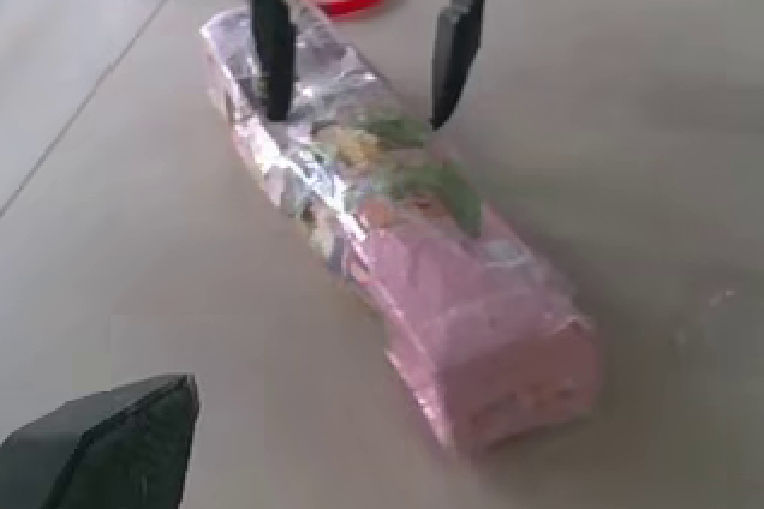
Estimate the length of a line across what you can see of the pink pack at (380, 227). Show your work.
Actual size ≈ 5.9 cm
Edge pixels: (329, 264), (459, 173)
Size in pixels = sqrt((459 - 329)^2 + (264 - 173)^2) = 159 px
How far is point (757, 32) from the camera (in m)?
0.490
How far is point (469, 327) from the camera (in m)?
0.297
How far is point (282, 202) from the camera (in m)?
0.398
